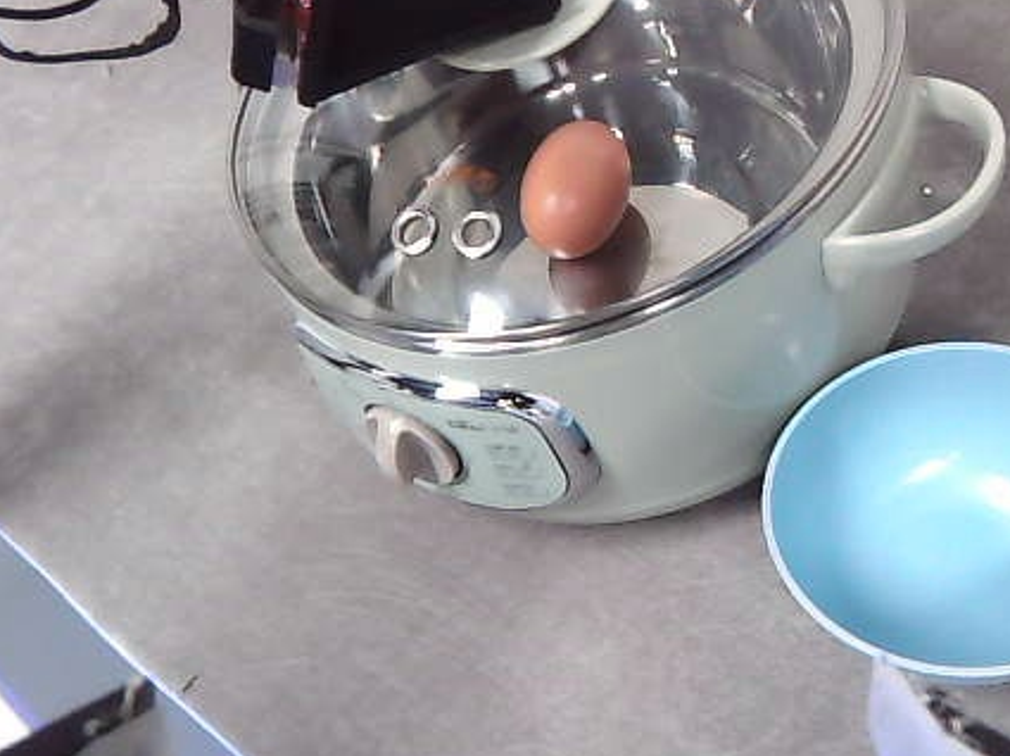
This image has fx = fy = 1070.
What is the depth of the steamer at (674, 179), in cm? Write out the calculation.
Actual span ≈ 22.1 cm
Endpoints: (326, 390), (904, 41)
Apparent span = √((904 − 326)² + (390 − 41)²) = 675 px
Distance from the camera = focal length × actual span ÷ apparent span = 1070 × 22.1 ÷ 675 = 35.0 cm
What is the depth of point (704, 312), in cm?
32.0
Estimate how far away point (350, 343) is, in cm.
35.3
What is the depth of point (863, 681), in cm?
37.6
